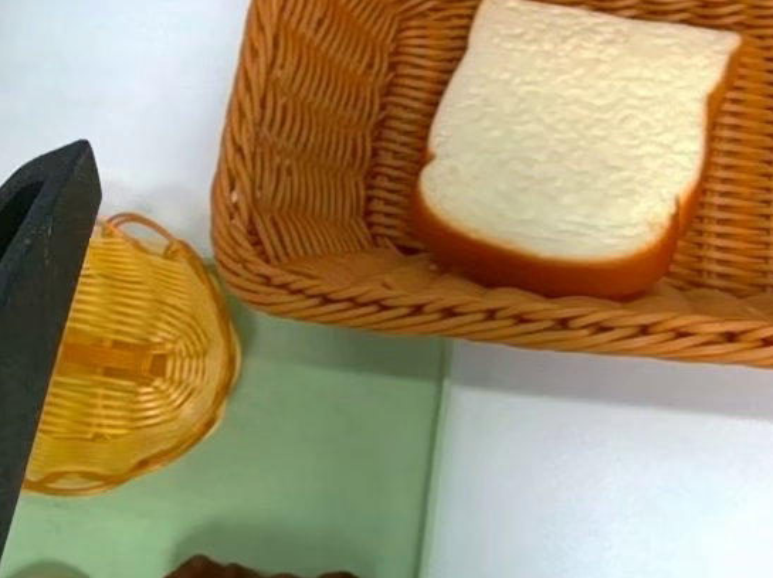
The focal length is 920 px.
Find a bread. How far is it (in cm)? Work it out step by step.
Position in the image: (566, 152)
Opposite edges: (437, 110), (699, 184)
Size in pixels = √((699 − 437)² + (184 − 110)²) = 272 px
Actual size ≈ 10.1 cm
Distance from the camera = focal length × actual size / size in pixels = 920 × 10.1 / 272 = 34.2 cm
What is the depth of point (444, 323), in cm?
30.9
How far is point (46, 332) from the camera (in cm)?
9.9
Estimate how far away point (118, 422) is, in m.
0.397
